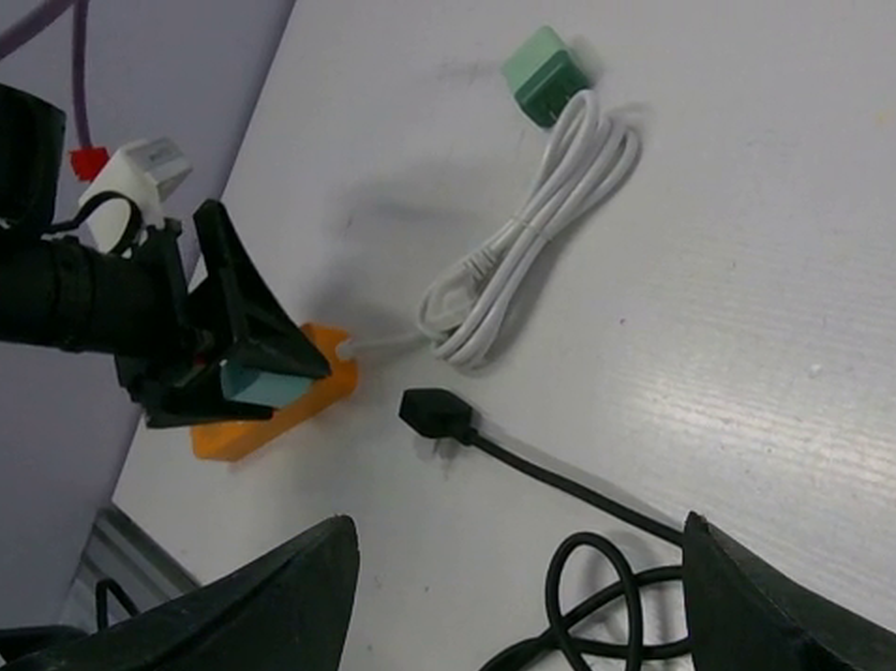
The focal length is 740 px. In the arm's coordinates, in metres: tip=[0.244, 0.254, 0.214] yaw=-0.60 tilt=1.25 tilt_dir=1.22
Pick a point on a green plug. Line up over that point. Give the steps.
Green plug: at (546, 75)
Going straight down, the gripper lands at: (828, 602)
Error right in the image ≈ -0.119 m
Error up in the image ≈ 0.310 m
Image right, in the arm's axes = (cos(yaw), sin(yaw)) = (cos(-0.60), sin(-0.60)) = (0.825, -0.565)
Image up, in the arm's axes = (-sin(yaw), cos(yaw)) = (0.565, 0.825)
Move = error right × image right + error up × image up = -0.119 × (0.825, -0.565) + 0.310 × (0.565, 0.825) = (0.077, 0.323) m
Goal = tip + move = (0.244, 0.254) + (0.077, 0.323) = (0.321, 0.577) m
Distance to move = √(0.077² + 0.323²) = 0.332 m
Lined up already (within 0.02 m)? 0.332 ≥ 0.02, so no
